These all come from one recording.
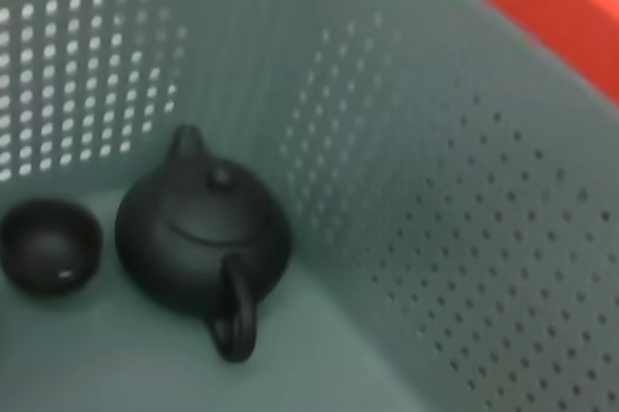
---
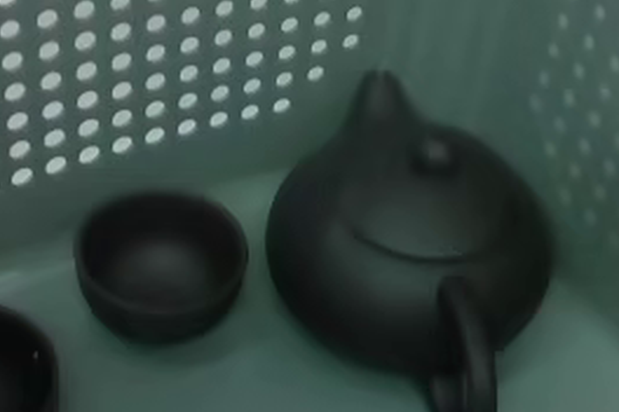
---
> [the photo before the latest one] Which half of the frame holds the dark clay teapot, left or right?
left
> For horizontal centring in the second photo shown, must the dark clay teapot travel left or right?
left
